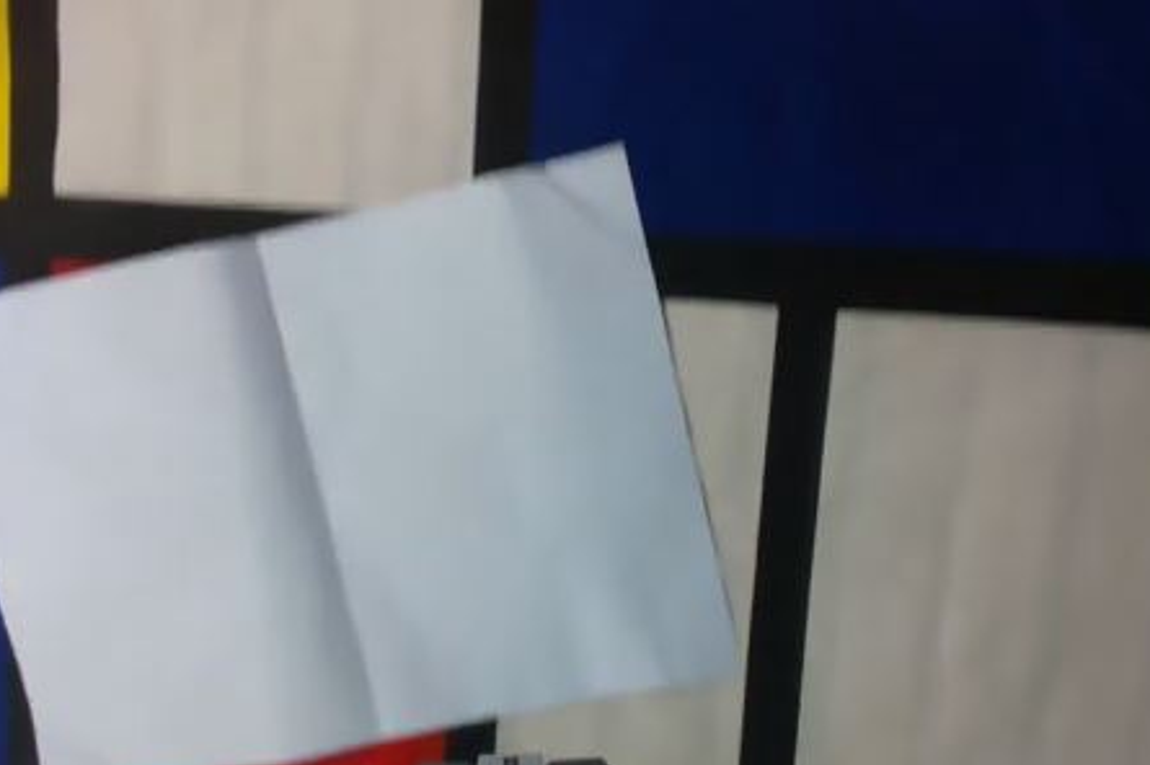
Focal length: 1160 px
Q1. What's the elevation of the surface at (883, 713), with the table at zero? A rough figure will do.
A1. Its height is 0 centimeters.

